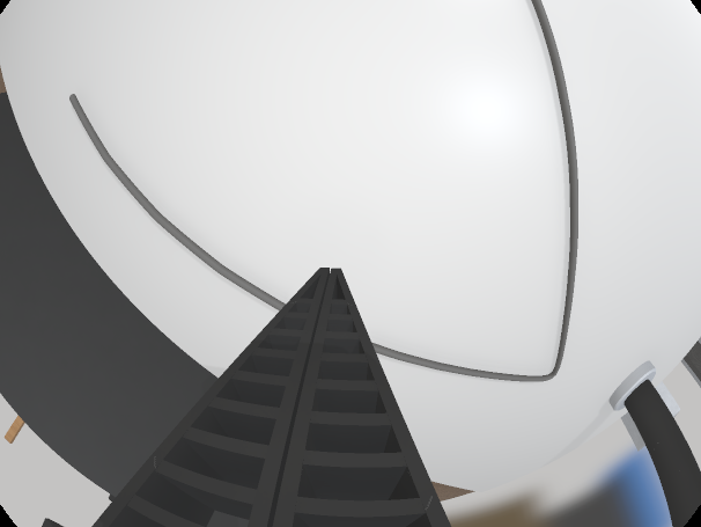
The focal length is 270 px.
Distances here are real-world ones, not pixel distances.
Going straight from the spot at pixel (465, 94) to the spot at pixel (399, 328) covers 12.9cm.
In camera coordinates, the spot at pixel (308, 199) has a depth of 12.0cm.
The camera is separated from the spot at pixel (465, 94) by 9.2cm.
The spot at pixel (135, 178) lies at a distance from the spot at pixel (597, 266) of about 30.0cm.
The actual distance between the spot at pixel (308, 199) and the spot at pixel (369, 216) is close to 2.9cm.
